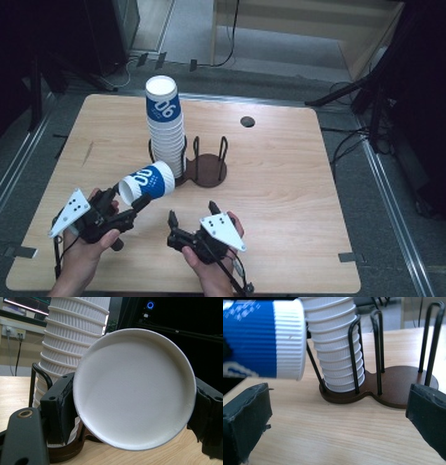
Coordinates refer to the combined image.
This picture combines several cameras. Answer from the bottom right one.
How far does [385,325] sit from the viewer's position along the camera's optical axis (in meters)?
2.409

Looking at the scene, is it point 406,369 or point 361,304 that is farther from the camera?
point 361,304

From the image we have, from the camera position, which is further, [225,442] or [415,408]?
[415,408]

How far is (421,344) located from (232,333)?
1.322 feet

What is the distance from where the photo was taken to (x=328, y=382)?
27.8cm

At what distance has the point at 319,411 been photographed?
10.60 inches

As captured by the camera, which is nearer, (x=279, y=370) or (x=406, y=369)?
(x=279, y=370)

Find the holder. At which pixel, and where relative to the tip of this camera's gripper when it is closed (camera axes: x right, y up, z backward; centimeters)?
[394,384], offset (10.0, 0.1, -15.4)

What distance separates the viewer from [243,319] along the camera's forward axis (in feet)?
0.360

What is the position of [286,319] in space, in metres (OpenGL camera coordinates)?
(-0.038, 0.049, -0.119)

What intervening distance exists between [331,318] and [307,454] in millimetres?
187

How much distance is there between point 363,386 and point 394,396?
2.20 inches

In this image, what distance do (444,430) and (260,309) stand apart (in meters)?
0.141

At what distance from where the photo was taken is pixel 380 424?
0.223 m

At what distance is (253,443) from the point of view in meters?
0.068

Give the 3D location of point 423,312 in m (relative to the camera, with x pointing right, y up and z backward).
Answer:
(0.755, 0.586, -1.327)

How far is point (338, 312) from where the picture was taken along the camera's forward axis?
0.203m

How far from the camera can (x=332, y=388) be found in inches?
11.22
